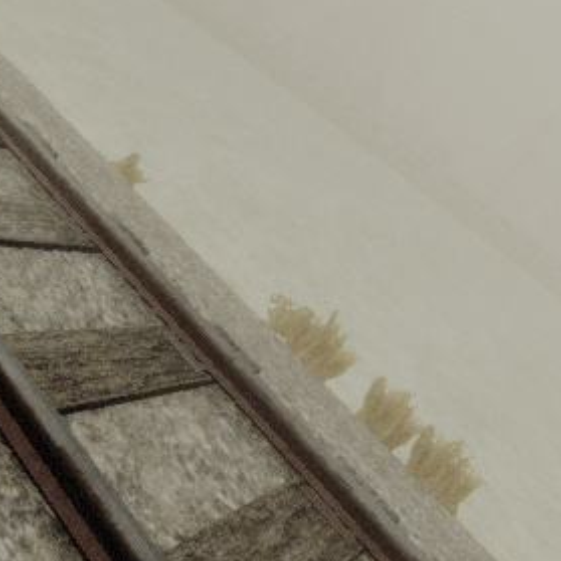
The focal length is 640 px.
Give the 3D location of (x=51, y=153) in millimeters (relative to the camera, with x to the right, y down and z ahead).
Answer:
(-1825, -1068, 5541)

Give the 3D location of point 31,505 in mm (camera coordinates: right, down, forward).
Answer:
(-986, 893, 3036)

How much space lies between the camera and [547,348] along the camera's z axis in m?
19.2

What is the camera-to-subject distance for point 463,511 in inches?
317

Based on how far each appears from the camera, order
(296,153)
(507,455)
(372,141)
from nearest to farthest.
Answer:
(507,455), (296,153), (372,141)

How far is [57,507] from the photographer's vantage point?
2992 millimetres

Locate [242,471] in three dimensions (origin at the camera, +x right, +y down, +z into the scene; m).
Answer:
(-0.18, 1.06, 3.99)

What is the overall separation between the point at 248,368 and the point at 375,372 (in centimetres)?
588

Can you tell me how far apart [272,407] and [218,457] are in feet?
1.61

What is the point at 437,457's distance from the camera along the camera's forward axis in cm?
561

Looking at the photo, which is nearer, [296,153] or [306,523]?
[306,523]

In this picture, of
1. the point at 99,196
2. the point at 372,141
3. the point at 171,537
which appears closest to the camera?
the point at 171,537

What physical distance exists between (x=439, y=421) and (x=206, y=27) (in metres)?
30.9

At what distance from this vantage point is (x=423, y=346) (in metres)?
12.5

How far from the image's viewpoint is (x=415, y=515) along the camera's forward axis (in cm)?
480

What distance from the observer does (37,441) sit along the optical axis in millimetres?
3154

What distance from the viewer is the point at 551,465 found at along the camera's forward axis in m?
11.2

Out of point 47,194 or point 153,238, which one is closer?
point 47,194

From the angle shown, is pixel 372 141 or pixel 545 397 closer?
pixel 545 397

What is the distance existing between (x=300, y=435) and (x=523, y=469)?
747 centimetres

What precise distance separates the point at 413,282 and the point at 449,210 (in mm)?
16561

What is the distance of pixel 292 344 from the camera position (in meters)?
6.18
